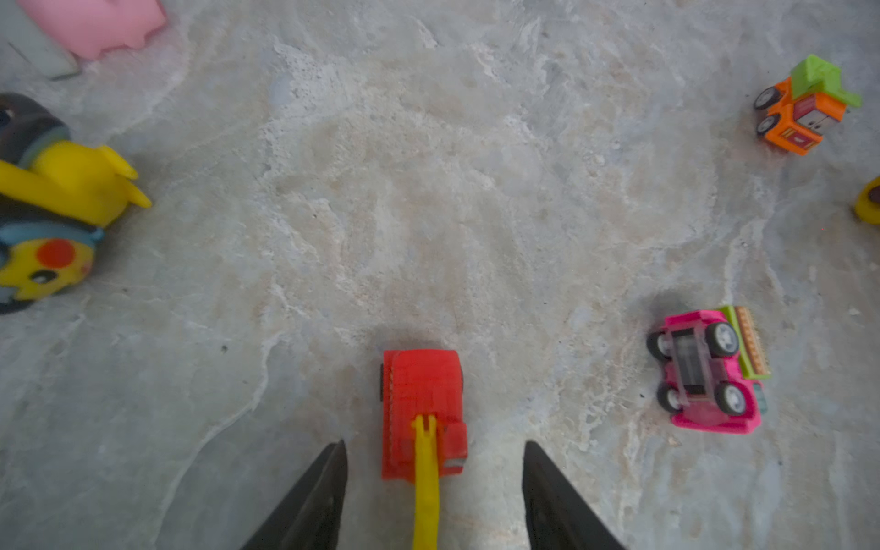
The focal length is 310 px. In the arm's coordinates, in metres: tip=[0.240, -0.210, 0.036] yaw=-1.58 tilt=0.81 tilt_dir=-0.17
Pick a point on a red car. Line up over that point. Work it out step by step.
Red car: pixel (422, 404)
Going straight down, the gripper lands at: (430, 460)
Error right in the picture ≈ -0.002 m
Error up in the picture ≈ 0.014 m
Picture right, in the arm's axes = (cos(yaw), sin(yaw)) = (cos(-1.58), sin(-1.58)) = (-0.009, -1.000)
Picture up, in the arm's axes = (-sin(yaw), cos(yaw)) = (1.000, -0.009)
Move = error right × picture right + error up × picture up = -0.002 × (-0.009, -1.000) + 0.014 × (1.000, -0.009) = (0.014, 0.002) m
Target = tip + move = (0.240, -0.210) + (0.014, 0.002) = (0.254, -0.208) m
Distance to move = √(0.014² + 0.002²) = 0.014 m
Already lined up (within 0.02 m)? 0.014 < 0.02, so yes
